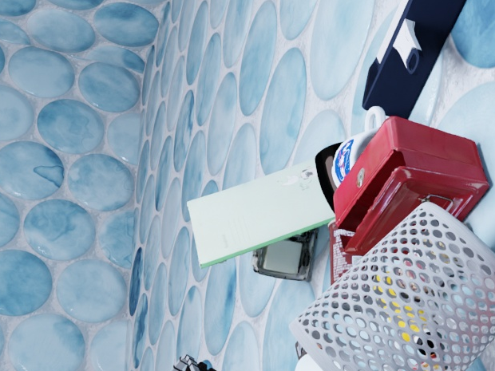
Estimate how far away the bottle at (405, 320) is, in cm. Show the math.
Endpoints: (373, 275), (436, 356)
Physical size ≈ 12.5 cm
Apparent size = sqrt((436 - 373)^2 + (356 - 275)^2) = 103 px
Focal length ≈ 730 px
Depth = focal length * physical size / apparent size = 730 * 12.5 / 103 = 88.6 cm
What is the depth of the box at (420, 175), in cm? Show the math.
Endpoints: (337, 187), (489, 187)
Physical size ≈ 17.6 cm
Apparent size = 489 - 337 = 152 px
Depth = focal length * physical size / apparent size = 730 * 17.6 / 152 = 84.5 cm
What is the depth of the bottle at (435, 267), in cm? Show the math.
Endpoints: (379, 261), (479, 261)
Physical size ≈ 11.6 cm
Apparent size = 479 - 379 = 100 px
Depth = focal length * physical size / apparent size = 730 * 11.6 / 100 = 84.7 cm
